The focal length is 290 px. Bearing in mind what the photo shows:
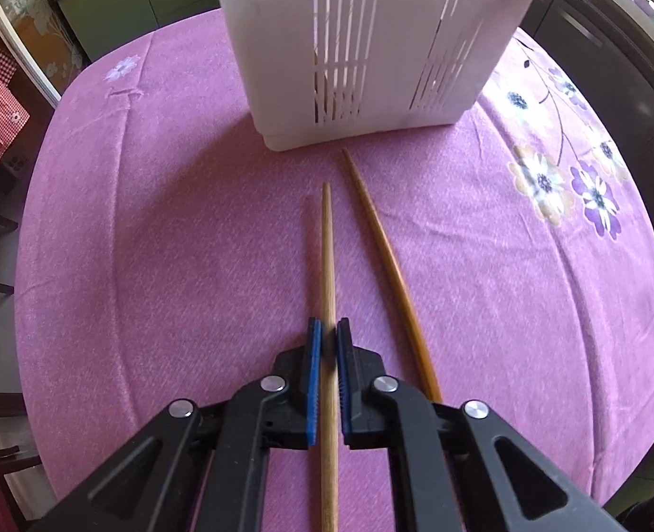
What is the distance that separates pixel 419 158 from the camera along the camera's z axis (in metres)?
0.158

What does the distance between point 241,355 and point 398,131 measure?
15.4cm

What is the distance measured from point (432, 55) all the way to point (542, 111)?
6.52 inches

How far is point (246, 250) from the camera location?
0.465 feet

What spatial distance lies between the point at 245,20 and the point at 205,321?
13.0 centimetres

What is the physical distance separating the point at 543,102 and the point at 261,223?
27.1 cm

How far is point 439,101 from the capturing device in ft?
0.460

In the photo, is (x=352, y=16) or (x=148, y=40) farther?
(x=148, y=40)

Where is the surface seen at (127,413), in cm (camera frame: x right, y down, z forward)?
(-10.9, 8.2, 11.7)

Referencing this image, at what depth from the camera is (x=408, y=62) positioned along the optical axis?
0.352 feet

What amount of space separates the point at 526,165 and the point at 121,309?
272mm

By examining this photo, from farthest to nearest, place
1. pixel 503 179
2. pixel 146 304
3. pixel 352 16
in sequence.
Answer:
pixel 503 179, pixel 146 304, pixel 352 16

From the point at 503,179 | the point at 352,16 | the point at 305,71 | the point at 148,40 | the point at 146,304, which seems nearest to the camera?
the point at 352,16

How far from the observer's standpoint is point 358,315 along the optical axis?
135 mm

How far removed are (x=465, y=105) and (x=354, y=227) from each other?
107mm

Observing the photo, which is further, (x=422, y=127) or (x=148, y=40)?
(x=148, y=40)

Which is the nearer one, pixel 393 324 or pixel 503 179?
pixel 393 324

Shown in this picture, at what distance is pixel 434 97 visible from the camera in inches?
5.33

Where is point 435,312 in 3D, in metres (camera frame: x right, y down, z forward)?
(0.053, 0.023, 0.135)

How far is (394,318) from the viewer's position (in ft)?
0.441

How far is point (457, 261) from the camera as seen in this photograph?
142mm

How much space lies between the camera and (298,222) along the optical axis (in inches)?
5.75

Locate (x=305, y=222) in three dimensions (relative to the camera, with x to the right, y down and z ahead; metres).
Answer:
(-0.011, -0.022, 0.146)
